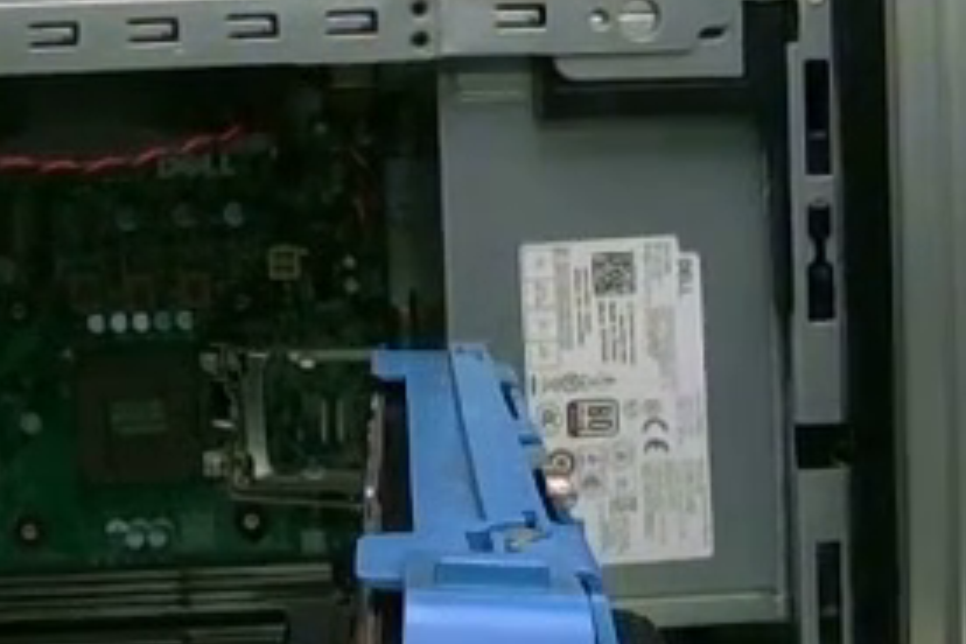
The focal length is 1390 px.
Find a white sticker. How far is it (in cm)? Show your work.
Pixel: (614, 309)
Edge pixels: (608, 239), (625, 561)
Size in the image = sqrt((625 - 608)^2 + (561 - 239)^2) = 322 px
Actual size ≈ 7.6 cm
Depth = focal length * actual size / size in the image = 1390 * 7.6 / 322 = 32.8 cm
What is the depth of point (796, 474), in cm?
32.0
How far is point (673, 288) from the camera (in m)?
0.325
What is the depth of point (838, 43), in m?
0.314
